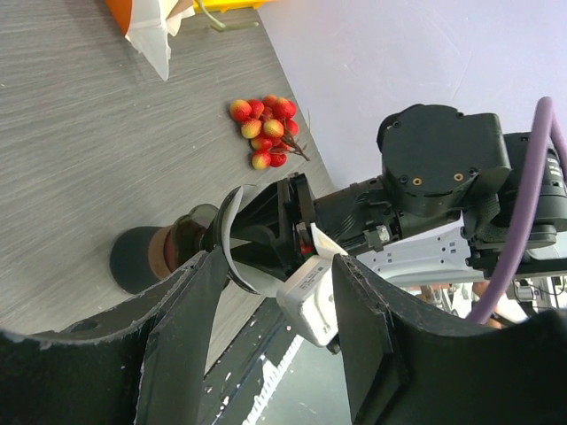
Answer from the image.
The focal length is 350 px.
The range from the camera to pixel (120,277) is 420 mm.
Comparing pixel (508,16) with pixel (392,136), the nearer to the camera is pixel (392,136).
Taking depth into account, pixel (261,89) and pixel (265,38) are 145 mm apart.
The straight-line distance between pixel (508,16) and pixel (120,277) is 776 mm.
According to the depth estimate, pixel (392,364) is 73 mm from the camera.
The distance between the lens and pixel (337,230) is 268 mm.
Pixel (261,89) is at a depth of 745 mm.
